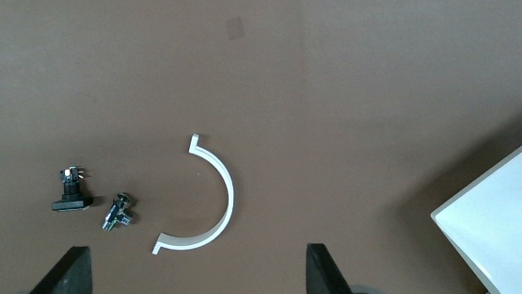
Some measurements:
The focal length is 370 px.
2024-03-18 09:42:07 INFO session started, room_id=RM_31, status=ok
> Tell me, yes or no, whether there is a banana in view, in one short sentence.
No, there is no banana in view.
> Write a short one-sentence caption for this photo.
A few small parts lie scattered on a plain brown surface, seen from above.
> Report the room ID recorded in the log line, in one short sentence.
The room ID in the log is RM_31.
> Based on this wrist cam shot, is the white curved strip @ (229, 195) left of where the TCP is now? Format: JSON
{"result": false}
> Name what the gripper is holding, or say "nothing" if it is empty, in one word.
Nothing
